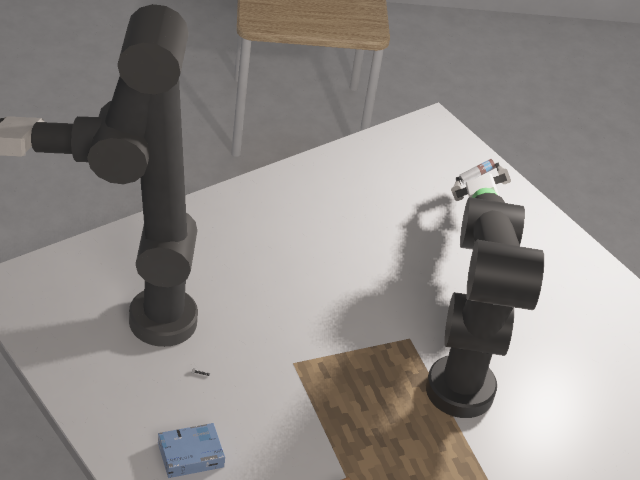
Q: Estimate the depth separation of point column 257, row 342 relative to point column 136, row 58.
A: About 0.43 m.
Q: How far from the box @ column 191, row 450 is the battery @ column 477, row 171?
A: 0.82 m
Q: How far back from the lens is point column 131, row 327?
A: Estimated at 2.29 m.
